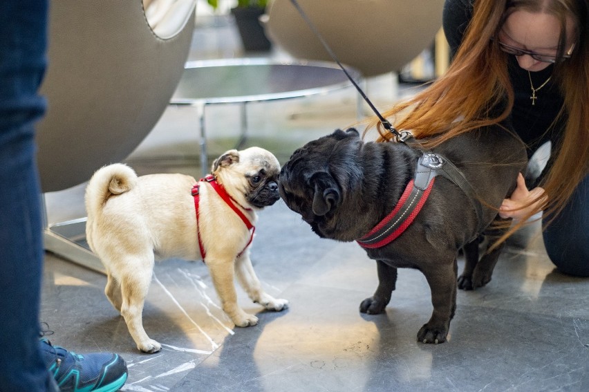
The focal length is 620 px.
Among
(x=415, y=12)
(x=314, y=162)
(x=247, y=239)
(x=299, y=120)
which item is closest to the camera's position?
(x=314, y=162)

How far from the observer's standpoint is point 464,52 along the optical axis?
5.88ft

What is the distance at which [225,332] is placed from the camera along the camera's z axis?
1891 mm

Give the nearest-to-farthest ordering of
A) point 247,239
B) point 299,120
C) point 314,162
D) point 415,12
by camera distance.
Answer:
point 314,162, point 247,239, point 415,12, point 299,120

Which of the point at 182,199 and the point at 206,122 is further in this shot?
the point at 206,122

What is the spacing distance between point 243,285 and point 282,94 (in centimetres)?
129

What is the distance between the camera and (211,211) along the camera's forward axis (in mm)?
1854

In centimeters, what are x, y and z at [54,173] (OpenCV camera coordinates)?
(-87, -8, 225)

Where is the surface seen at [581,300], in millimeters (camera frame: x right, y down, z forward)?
(921, 335, 1994)

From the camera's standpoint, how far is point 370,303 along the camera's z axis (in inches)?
77.2

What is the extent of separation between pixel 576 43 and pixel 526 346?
32.8 inches

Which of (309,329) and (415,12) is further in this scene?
(415,12)

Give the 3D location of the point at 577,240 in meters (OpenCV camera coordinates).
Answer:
(0.96, 0.15, 2.11)

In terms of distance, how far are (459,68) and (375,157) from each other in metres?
0.39

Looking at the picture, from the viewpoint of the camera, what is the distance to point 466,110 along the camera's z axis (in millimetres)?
1829

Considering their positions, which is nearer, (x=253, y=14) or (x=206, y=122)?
(x=206, y=122)

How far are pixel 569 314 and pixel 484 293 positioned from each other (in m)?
0.27

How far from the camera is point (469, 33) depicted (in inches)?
68.9

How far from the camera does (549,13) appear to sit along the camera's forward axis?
1.55 m

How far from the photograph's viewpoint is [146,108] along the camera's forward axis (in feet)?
7.86

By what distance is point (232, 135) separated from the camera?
13.8ft

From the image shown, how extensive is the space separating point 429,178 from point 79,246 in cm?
144

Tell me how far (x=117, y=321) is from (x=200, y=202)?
1.60 feet
